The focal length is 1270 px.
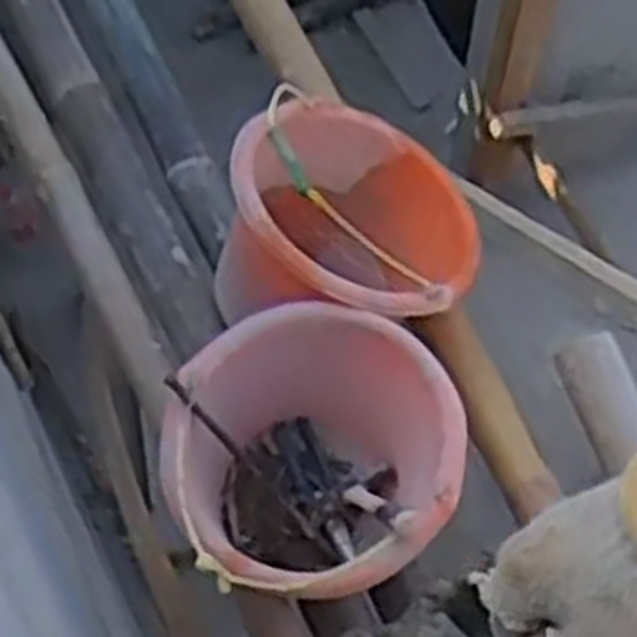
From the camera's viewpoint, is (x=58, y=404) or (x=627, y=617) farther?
(x=58, y=404)

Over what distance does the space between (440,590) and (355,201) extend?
0.792m

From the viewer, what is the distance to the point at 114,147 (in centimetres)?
155.5

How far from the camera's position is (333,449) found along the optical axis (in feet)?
4.472

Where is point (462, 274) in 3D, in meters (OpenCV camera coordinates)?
(0.158, -0.047, 1.409)

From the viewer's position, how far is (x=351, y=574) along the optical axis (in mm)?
1109

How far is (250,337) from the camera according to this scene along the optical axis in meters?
1.292

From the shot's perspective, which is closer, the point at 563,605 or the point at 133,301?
the point at 563,605

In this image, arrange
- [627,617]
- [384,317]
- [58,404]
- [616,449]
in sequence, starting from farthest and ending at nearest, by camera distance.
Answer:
[58,404] > [616,449] > [384,317] > [627,617]

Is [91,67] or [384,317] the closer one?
[384,317]

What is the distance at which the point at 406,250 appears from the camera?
147.8 centimetres

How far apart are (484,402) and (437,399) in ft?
0.532

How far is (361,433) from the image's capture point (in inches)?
52.95

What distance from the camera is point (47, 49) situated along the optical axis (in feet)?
5.377

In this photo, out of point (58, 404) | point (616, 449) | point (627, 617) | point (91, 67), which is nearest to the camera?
point (627, 617)

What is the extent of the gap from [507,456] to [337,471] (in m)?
0.187

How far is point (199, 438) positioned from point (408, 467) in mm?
232

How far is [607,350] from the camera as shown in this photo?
4.609 feet

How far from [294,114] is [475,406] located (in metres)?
0.366

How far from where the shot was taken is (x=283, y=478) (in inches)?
52.56

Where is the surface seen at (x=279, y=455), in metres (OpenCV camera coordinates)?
(-0.042, 0.146, 1.349)

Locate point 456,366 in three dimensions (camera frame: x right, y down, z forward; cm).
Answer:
(14.8, 5.2, 135.9)

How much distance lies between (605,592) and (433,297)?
0.799 meters
